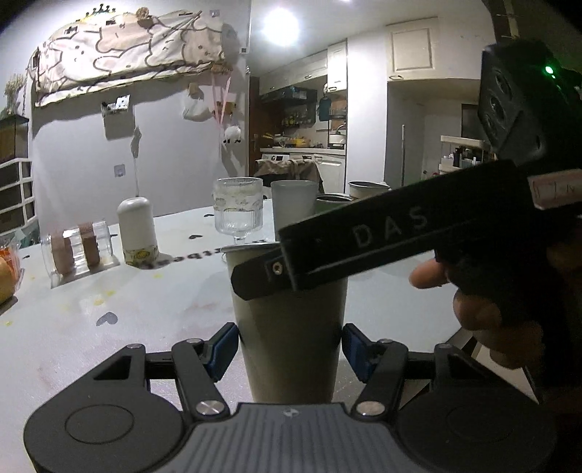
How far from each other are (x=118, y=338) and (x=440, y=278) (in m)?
0.279

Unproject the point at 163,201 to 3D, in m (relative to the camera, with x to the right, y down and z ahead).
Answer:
(-0.613, -0.311, 1.188)

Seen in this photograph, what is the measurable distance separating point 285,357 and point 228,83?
1.401 meters

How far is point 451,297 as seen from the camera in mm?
313

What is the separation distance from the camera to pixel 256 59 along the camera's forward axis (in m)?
2.315

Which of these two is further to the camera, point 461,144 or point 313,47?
point 313,47

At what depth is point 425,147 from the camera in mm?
1949

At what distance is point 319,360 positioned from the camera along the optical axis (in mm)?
127

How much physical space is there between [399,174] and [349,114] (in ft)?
2.140

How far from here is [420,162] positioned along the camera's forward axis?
1.997 metres

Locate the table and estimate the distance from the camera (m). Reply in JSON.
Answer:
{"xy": [108, 291], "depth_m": 0.311}

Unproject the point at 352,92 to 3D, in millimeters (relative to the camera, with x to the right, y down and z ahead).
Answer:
(507, -1411, 1847)

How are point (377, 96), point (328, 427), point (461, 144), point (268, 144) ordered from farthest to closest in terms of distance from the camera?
point (268, 144)
point (377, 96)
point (461, 144)
point (328, 427)

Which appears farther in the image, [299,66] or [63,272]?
[299,66]

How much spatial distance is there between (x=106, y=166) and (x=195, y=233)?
869 mm

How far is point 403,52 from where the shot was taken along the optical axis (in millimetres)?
1303

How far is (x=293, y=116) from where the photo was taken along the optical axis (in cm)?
321.5

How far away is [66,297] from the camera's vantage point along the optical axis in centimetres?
28.7
